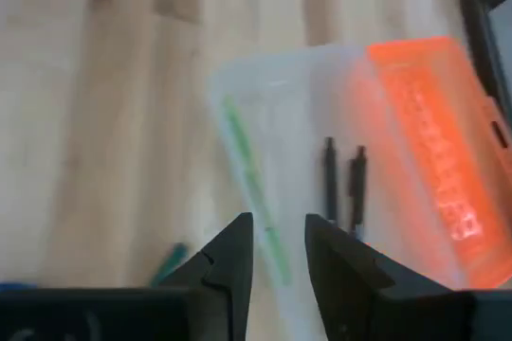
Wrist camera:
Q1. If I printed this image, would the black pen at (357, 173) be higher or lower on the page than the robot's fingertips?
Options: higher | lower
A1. higher

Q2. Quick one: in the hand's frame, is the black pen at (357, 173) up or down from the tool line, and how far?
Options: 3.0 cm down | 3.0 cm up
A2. 3.0 cm down

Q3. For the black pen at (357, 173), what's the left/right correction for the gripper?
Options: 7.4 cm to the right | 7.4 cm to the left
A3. 7.4 cm to the right

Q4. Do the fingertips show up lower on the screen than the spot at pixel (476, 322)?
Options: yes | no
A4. no

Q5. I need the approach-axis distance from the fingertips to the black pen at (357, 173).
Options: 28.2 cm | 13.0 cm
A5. 13.0 cm

